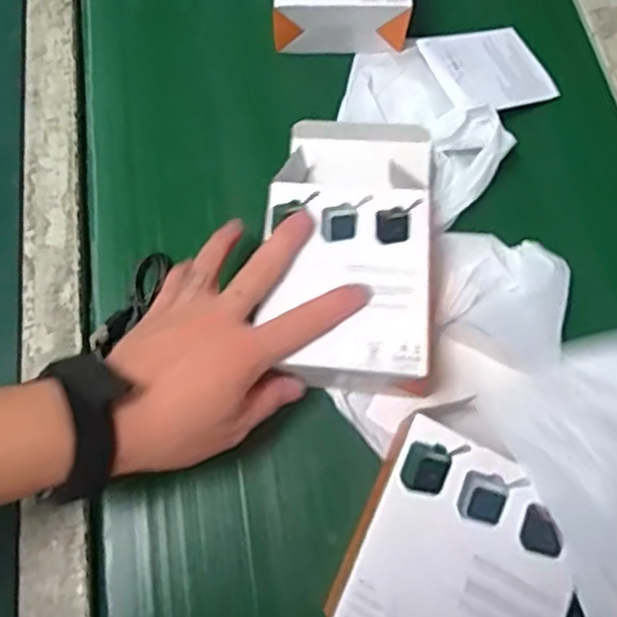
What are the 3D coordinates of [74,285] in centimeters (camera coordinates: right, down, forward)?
(-15.7, -1.7, 48.1)

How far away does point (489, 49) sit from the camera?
20.77 inches

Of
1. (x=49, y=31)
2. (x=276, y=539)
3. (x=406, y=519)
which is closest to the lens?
(x=406, y=519)

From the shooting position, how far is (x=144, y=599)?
459mm

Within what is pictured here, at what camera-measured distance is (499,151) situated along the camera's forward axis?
1.577 ft

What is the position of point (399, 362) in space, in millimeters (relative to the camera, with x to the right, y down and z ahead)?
(48, 26, 411)

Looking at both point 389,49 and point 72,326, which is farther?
point 389,49

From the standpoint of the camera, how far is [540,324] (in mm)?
438

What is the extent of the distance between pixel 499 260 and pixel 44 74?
354 millimetres

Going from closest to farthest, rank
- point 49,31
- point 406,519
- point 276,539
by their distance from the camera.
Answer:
point 406,519 → point 276,539 → point 49,31

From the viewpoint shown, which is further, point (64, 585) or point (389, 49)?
point (389, 49)

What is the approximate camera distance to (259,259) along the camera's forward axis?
1.352 feet

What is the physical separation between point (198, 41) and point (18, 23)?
0.145m

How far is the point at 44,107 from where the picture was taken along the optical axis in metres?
0.511

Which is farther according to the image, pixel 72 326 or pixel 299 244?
pixel 72 326

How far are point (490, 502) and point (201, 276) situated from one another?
0.191 meters

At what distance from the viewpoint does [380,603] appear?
15.34 inches

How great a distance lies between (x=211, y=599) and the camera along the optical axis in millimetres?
465

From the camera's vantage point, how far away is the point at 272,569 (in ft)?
1.523

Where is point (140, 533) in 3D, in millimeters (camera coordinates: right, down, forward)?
(-104, 132, 471)

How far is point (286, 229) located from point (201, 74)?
0.197 meters

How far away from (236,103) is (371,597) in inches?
13.32

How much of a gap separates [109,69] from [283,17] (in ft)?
0.478
